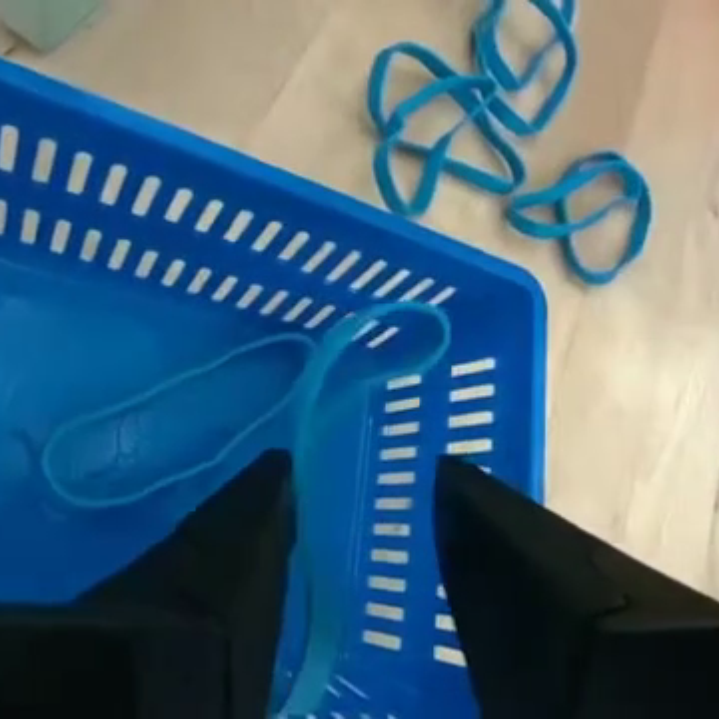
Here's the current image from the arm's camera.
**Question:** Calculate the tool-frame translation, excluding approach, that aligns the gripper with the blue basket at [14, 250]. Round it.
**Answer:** 8 centimetres to the left; 3 centimetres up

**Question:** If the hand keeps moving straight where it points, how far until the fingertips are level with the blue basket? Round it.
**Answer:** ~6 centimetres

